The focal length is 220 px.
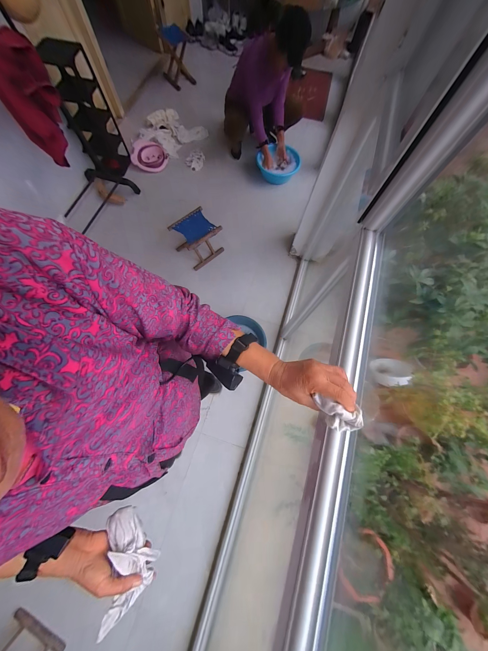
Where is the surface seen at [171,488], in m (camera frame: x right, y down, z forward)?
(-0.407, 0.914, 1.234)

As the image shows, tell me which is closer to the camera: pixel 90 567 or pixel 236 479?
pixel 90 567

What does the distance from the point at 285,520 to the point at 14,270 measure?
62.46 inches

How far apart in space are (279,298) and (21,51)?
5.946 feet

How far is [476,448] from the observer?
4.068 ft

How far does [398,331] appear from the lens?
190.1cm

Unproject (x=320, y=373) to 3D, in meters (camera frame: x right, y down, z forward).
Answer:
(0.121, 0.075, 0.348)

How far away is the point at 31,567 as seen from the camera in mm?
330

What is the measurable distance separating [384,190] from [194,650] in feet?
6.542

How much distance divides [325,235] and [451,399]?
1.221m

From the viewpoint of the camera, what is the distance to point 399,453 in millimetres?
1029

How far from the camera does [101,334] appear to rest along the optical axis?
0.258 meters

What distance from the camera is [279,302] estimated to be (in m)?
1.677

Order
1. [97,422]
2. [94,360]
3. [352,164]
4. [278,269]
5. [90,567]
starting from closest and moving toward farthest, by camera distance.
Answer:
[94,360] < [97,422] < [90,567] < [352,164] < [278,269]

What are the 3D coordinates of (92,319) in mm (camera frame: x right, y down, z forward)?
(-161, -7, 233)

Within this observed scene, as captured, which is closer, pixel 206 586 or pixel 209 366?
pixel 209 366

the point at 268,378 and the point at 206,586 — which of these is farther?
the point at 206,586

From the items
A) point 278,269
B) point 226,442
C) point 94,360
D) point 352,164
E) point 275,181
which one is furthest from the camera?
point 275,181

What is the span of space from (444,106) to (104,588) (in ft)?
3.053

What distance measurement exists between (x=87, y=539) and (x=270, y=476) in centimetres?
120.1

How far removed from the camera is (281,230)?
187.9cm

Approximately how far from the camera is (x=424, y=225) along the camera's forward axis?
114.2 cm

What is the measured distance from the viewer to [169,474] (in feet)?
4.121
